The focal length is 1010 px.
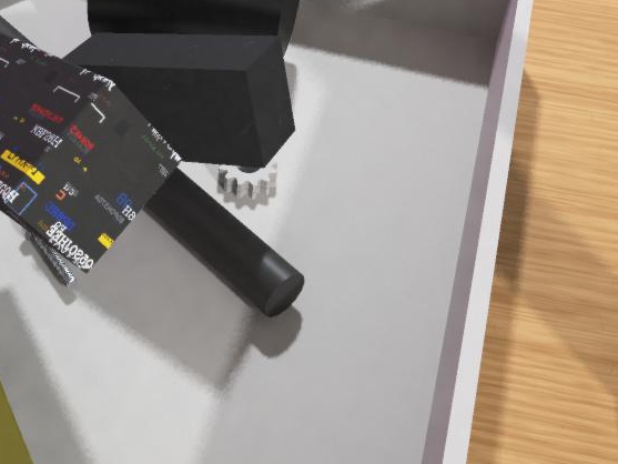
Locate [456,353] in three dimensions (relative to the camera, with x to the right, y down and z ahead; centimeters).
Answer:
(5.6, 4.6, 38.6)

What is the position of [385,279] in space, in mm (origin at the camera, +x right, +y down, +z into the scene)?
(37, 23, 487)

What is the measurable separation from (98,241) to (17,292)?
0.399 feet

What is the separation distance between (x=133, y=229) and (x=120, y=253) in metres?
0.02

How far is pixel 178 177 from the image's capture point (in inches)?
19.00

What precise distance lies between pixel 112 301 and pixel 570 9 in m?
0.37

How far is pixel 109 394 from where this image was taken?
1.399 ft

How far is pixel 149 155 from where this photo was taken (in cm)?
35.6

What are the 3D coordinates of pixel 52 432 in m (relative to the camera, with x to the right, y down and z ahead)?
(-0.106, 0.083, 0.411)

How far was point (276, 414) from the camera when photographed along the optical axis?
429mm

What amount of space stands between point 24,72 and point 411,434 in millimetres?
215

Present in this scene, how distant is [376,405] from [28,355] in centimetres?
15.3

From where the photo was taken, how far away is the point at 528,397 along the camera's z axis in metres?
0.45

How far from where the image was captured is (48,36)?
0.58m

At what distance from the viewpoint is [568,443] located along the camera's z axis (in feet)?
1.44

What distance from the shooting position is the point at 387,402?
1.442 feet

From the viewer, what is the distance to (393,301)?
478 millimetres

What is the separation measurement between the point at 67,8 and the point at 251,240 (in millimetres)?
233
